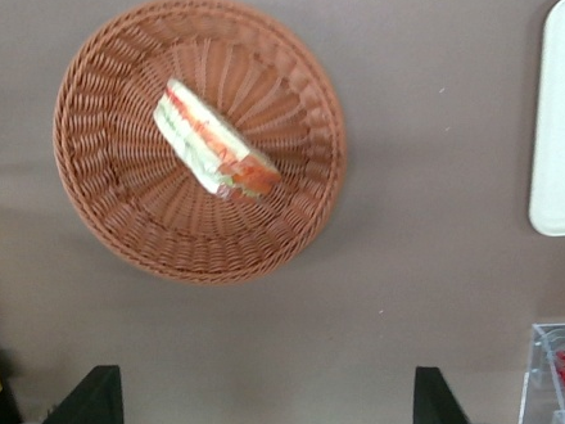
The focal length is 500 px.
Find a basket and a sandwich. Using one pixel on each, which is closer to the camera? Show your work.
Basket: at (114, 208), depth ≈ 54.4 cm
Sandwich: at (213, 141), depth ≈ 44.5 cm
Depths: 44.5 < 54.4
Closer: sandwich
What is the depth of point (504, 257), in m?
0.600
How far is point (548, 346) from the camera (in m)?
0.615
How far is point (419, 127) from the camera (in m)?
0.548
